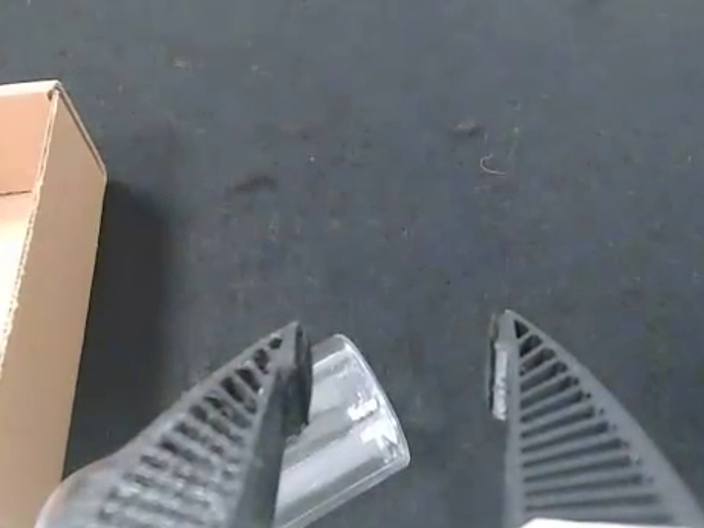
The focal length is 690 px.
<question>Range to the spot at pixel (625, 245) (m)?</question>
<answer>0.259</answer>
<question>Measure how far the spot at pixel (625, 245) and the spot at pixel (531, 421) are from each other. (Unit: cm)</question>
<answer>17.5</answer>
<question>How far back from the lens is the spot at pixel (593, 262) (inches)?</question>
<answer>10.1</answer>
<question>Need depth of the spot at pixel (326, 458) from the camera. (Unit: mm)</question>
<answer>220</answer>
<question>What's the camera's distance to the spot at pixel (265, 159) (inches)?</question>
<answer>11.6</answer>
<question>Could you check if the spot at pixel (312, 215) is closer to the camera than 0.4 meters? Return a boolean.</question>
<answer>true</answer>
